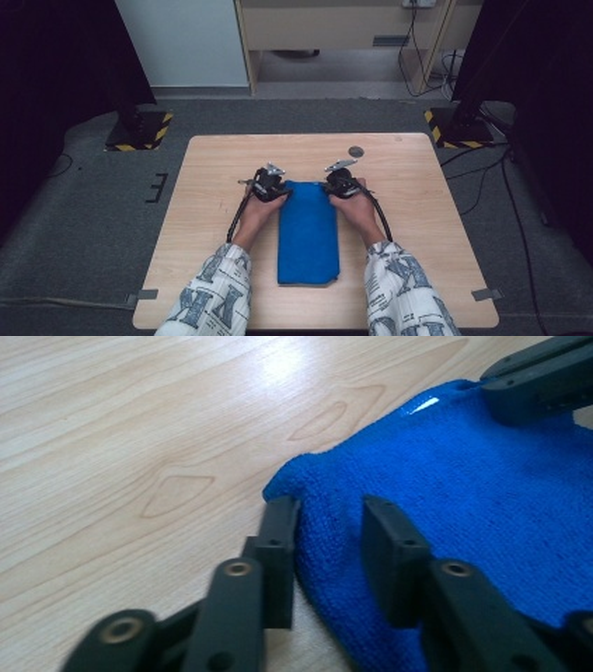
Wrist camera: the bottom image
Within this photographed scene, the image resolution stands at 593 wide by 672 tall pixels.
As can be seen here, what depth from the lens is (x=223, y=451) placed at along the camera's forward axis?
13.3 centimetres

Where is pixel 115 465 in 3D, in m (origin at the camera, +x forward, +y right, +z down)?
(0.127, -0.077, -0.016)

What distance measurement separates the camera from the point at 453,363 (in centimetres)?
16.9

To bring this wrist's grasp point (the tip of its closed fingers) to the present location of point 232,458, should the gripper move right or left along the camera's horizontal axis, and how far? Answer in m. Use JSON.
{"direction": "left", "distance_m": 0.037}

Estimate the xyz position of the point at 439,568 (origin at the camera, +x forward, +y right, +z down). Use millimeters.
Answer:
(67, 32, 14)

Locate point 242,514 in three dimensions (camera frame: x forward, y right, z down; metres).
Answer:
(0.118, -0.021, 0.004)

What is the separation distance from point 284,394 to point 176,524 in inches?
3.25

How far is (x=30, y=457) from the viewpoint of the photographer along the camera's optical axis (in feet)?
0.420

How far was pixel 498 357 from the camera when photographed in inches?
6.78

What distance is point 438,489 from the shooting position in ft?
0.350

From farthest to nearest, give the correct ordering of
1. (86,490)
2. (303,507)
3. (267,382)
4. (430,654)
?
(267,382)
(86,490)
(303,507)
(430,654)

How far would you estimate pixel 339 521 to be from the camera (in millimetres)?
96

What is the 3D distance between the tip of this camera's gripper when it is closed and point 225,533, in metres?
0.036

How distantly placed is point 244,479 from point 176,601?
0.053 meters

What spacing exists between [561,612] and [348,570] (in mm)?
61

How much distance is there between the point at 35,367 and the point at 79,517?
0.100 metres

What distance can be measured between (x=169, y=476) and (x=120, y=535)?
29 millimetres

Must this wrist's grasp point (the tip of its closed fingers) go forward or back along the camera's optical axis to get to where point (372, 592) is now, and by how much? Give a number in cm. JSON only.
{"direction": "back", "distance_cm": 3.1}

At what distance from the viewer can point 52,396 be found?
14.6 cm

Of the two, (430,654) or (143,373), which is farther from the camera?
(143,373)

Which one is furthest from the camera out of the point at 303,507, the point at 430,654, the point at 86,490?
the point at 86,490

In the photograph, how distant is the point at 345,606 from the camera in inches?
3.34

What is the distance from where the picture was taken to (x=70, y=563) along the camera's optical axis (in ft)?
0.349

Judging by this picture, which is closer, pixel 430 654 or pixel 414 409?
pixel 430 654

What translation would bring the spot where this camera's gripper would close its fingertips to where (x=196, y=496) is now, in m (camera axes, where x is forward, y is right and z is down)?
(0.008, -0.050, -0.011)

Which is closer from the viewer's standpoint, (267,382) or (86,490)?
(86,490)

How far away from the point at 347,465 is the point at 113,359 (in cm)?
14.1
